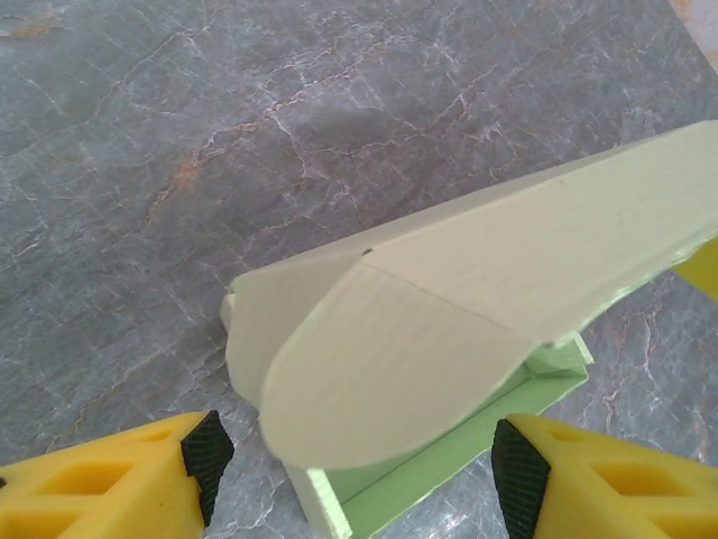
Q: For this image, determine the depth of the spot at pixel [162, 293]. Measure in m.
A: Somewhere near 0.196 metres.
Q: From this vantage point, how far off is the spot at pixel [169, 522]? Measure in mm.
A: Around 71 millimetres.
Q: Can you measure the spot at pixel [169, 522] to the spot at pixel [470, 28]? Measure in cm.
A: Just about 36.9 centimetres.
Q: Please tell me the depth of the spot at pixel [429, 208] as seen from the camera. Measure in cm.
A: Looks like 26.7 centimetres.
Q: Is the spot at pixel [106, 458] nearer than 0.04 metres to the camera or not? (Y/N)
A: N
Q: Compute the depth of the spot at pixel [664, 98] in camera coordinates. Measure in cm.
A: I'd say 41.3 centimetres.
